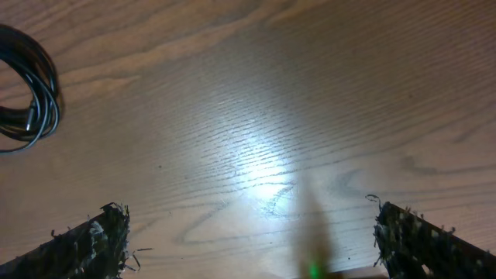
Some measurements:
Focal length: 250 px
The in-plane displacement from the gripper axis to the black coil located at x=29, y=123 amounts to 24.7 cm to the left and 3.1 cm down.
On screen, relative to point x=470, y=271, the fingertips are higher.
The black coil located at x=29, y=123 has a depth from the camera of 28.4 cm.
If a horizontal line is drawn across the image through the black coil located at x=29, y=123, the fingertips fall below it.
